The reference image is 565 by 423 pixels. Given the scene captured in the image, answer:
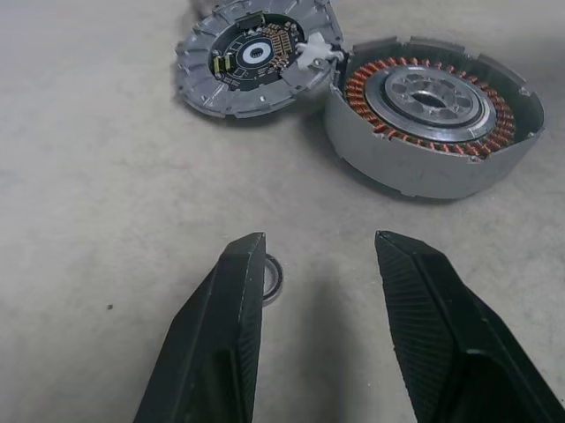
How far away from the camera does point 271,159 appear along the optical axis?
0.526 ft

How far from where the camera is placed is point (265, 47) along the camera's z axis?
0.606 feet

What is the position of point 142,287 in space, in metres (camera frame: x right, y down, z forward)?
(-0.049, 0.027, 0.119)

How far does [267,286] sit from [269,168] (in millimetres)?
58

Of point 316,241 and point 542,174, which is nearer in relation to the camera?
point 316,241

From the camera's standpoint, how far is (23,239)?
129mm

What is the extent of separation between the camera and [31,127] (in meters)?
0.167

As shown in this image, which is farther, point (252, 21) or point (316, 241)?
point (252, 21)

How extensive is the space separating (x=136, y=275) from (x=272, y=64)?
0.120 meters

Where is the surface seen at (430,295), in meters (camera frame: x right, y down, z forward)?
(0.030, 0.017, 0.070)

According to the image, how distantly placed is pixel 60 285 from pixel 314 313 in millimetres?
88

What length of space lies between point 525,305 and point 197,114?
16.6 cm

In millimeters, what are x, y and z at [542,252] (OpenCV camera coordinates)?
(106, 17, 140)

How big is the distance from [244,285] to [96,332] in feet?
0.208

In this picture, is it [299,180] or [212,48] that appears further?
[212,48]

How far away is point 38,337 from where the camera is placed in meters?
0.107

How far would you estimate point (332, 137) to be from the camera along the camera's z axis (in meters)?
0.157

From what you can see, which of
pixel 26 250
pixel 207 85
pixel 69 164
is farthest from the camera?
pixel 207 85

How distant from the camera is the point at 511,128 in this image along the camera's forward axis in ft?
0.500

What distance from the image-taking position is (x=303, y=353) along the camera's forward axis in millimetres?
108

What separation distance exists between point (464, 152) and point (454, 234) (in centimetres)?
3.4

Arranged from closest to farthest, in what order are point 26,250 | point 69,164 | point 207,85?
1. point 26,250
2. point 69,164
3. point 207,85

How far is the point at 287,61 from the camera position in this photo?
174 millimetres
